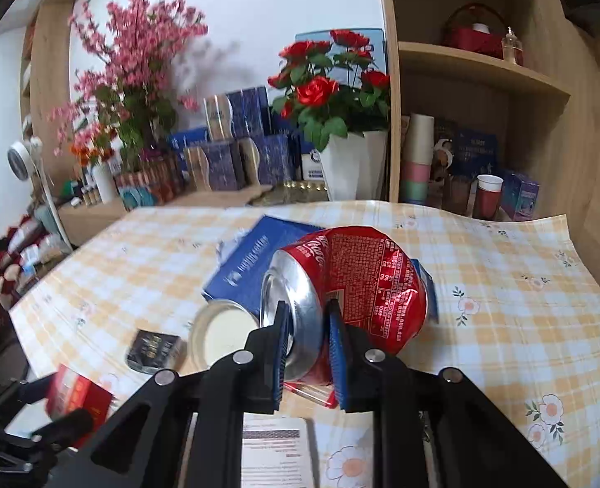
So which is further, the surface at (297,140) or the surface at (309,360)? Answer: The farther one is the surface at (297,140).
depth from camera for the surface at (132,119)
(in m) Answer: The surface at (132,119) sits about 0.796 meters away.
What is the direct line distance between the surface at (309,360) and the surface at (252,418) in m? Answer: roughly 0.131 meters
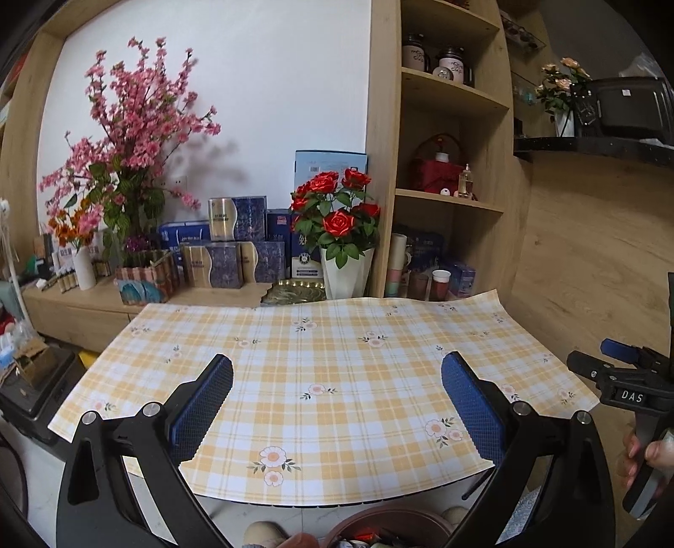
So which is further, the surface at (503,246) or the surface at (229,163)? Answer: The farther one is the surface at (229,163).
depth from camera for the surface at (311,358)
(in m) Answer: The surface at (311,358) sits about 0.540 meters away.
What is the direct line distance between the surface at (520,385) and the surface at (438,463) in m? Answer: roughly 0.298 meters
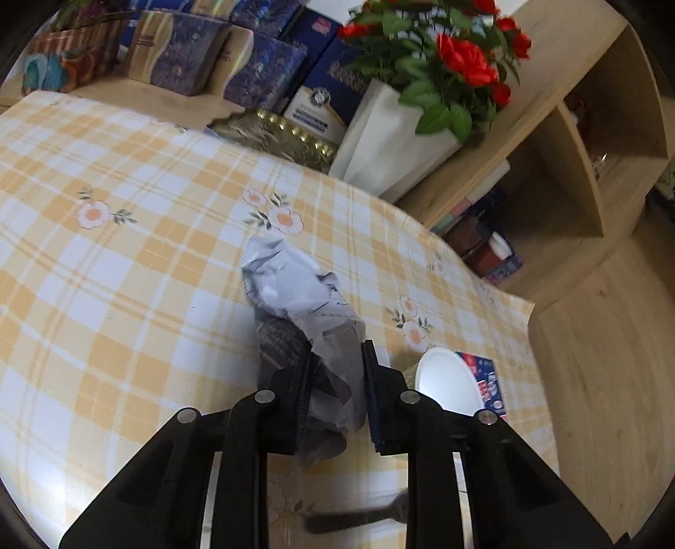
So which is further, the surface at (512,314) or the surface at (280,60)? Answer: The farther one is the surface at (512,314).
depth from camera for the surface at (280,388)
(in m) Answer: The surface at (280,388) sits about 0.087 meters away.
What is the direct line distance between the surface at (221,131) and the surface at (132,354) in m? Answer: roughly 0.348 meters
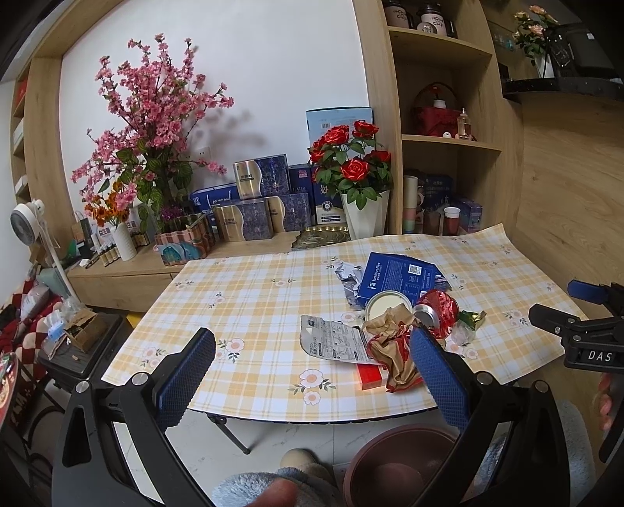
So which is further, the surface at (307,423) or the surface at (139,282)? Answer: The farther one is the surface at (139,282).
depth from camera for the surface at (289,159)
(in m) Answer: The surface at (289,159) sits about 1.016 meters away.
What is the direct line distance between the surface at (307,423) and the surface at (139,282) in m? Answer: roughly 0.999 meters
